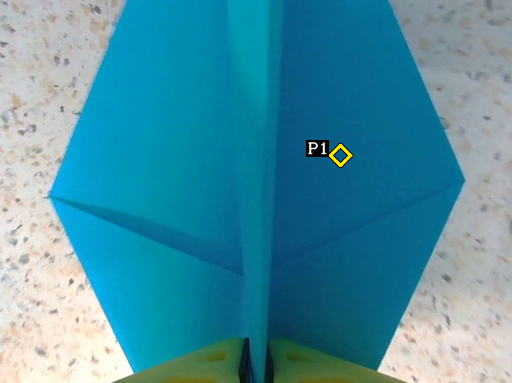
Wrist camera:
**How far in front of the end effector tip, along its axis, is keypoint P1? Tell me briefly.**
About 1.9 centimetres along the axis.

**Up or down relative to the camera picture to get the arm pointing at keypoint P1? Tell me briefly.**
Camera frame says up.

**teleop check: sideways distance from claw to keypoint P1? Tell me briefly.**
About 2.1 centimetres to the right, I think.

